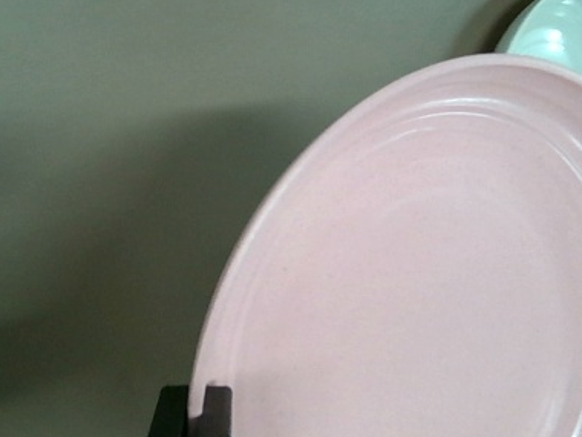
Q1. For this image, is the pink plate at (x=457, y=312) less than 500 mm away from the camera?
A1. Yes

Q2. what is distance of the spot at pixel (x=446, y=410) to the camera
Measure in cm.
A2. Its depth is about 21 cm.

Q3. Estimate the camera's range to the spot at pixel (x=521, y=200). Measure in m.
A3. Maybe 0.20 m.

